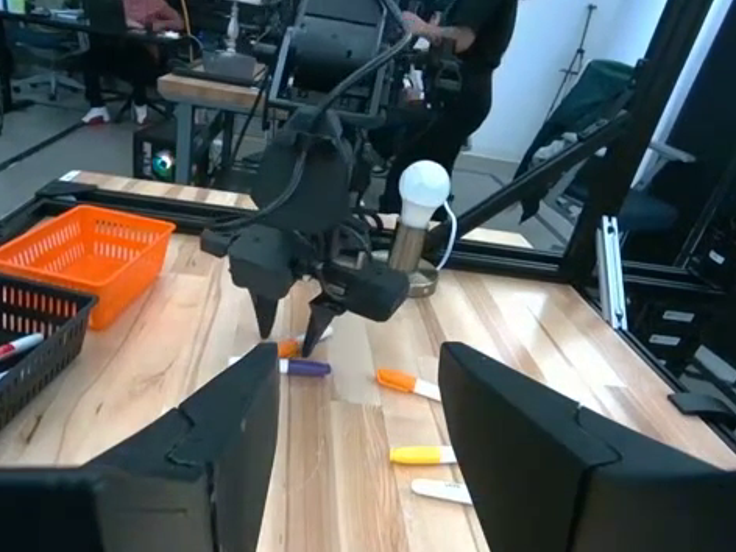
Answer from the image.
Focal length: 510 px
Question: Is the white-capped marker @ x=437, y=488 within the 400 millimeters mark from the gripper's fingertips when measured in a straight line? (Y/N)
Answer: Y

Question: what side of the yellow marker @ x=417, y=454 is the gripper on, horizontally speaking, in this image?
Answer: Left

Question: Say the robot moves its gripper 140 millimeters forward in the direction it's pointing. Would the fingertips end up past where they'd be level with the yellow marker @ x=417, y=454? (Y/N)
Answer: N

